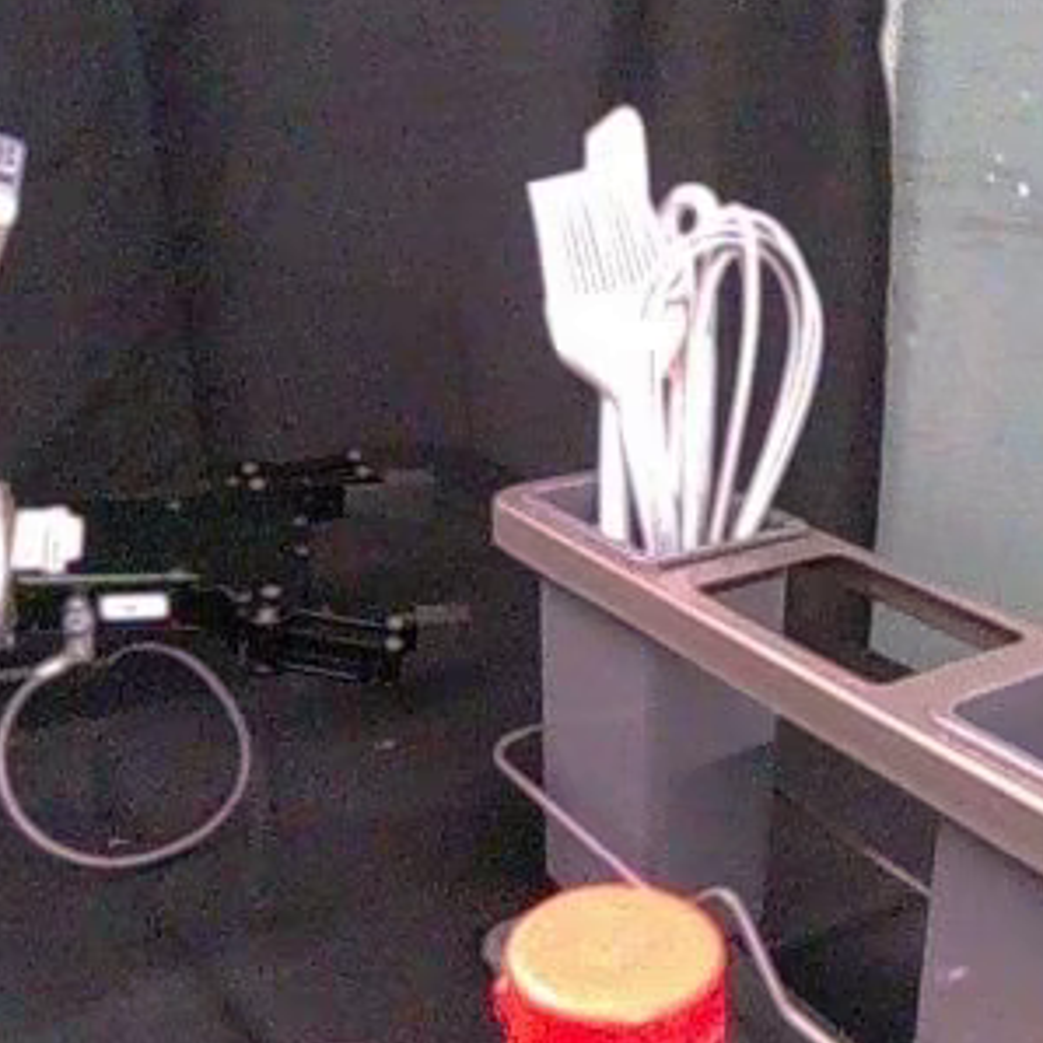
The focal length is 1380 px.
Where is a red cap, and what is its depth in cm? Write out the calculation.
Position in the image: (614, 974)
Opposite edges: (502, 1022), (722, 1022)
Size in the image = 722 - 502 = 220 px
True size ≈ 2.8 cm
Distance from the camera = focal length × true size / size in the image = 1380 × 2.8 / 220 = 17.6 cm
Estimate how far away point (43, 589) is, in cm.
44.1
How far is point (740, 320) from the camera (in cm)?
101.3
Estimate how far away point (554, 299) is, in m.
0.351
